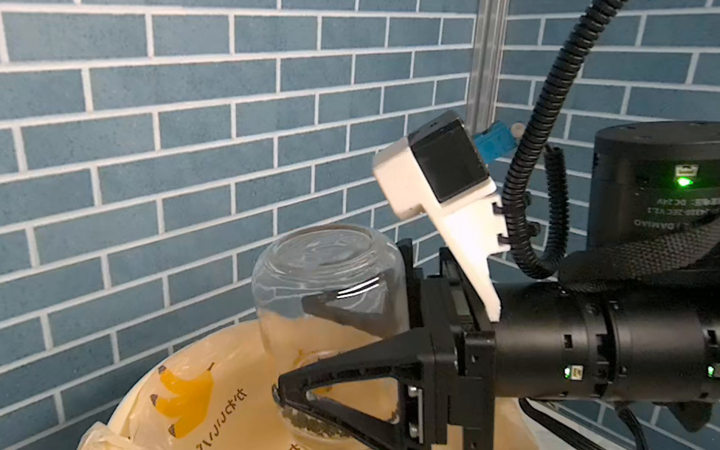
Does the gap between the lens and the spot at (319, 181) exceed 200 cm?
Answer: no
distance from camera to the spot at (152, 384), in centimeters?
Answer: 34.5 cm
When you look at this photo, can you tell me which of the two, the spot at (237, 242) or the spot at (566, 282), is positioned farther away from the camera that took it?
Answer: the spot at (237, 242)
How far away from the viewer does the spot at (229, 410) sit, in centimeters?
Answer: 40.0 cm
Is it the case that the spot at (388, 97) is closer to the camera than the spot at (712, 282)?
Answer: no
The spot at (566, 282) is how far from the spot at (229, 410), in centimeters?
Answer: 27.7 cm
